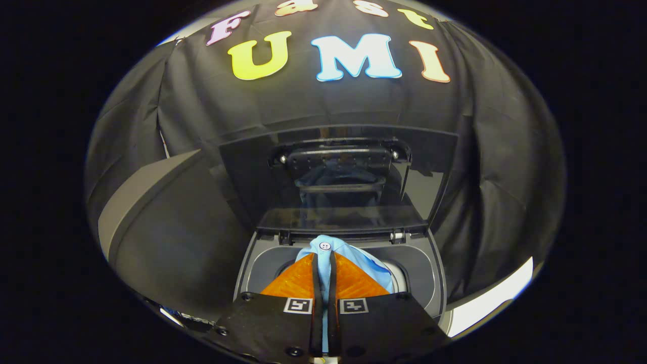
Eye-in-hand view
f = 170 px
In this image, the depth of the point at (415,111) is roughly 569 millimetres.
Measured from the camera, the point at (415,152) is 198 millimetres away.
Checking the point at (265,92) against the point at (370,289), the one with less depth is the point at (370,289).
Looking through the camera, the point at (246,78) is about 519 millimetres away.
